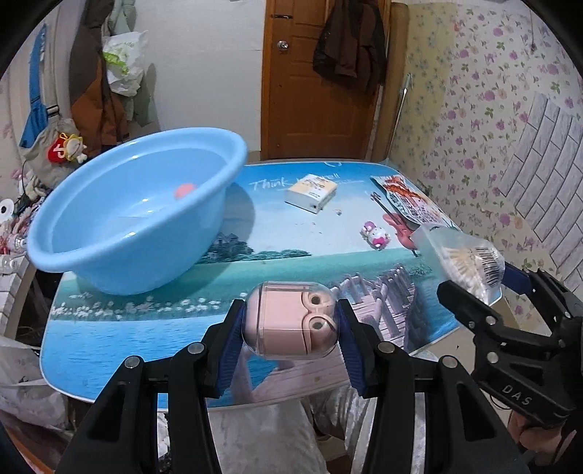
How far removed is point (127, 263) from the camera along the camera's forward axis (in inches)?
4.52

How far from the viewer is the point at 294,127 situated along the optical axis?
1469 mm

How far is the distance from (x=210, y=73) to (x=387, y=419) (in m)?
1.628

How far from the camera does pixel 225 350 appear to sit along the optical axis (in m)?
0.075

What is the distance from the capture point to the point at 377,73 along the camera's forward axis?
1086mm

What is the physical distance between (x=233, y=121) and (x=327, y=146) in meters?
0.746

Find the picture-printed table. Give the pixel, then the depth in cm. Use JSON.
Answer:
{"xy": [206, 309], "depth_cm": 17.5}

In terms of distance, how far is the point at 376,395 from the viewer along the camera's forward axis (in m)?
0.062

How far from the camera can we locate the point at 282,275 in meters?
0.208

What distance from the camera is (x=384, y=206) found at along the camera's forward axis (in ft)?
1.014

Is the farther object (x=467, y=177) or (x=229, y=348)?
(x=467, y=177)

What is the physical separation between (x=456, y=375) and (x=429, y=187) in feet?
4.958

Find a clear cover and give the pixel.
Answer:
[289, 321]

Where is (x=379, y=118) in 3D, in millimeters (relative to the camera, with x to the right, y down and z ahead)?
(692, -1003, 1450)

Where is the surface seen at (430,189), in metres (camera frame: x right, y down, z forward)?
(0.911, -0.375, 1.224)

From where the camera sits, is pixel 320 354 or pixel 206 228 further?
pixel 206 228

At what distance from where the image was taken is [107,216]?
22.8cm

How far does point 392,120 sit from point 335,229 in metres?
1.544

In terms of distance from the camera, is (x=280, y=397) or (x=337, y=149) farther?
(x=337, y=149)

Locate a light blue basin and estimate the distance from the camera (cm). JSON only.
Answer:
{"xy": [134, 215], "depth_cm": 25.6}
